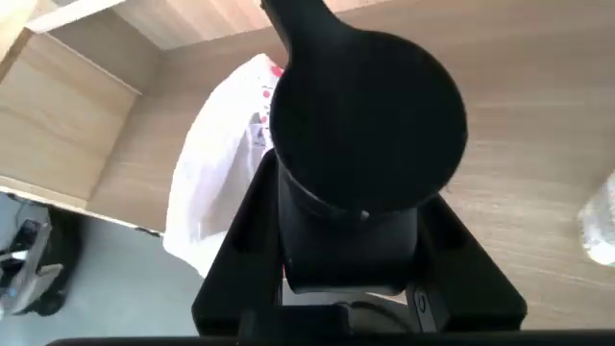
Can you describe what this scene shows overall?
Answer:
A large black object with a rounded top sits in front of the camera, between dark gripper parts, above a wooden surface. A crumpled white bag with some red markings lies behind it, and a clear object is partly visible at the right edge. Pale wooden panels stand at the upper left, and a grey floor shows at the lower left.
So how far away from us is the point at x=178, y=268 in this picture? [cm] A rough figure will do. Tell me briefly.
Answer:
Around 155 cm.
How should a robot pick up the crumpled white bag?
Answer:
Pinch a fold of it gently and lift slowly, since it looks thin and floppy.
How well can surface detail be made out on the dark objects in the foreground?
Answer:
Poorly, because they are so dark against the bright background that they look almost like silhouettes.
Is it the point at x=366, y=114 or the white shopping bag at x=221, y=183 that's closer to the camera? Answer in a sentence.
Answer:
The point at x=366, y=114 is nearer the lens.
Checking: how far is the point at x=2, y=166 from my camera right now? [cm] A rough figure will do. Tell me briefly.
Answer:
Estimated at 63 cm.
